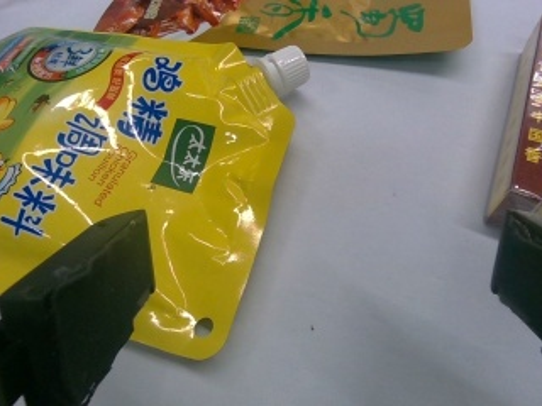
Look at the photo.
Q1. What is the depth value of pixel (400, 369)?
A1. About 12.6 cm

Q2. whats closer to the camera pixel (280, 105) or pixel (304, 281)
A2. Pixel (304, 281)

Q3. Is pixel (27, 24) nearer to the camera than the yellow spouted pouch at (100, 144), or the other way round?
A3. The yellow spouted pouch at (100, 144)

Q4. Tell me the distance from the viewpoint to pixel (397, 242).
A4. About 15.1 cm

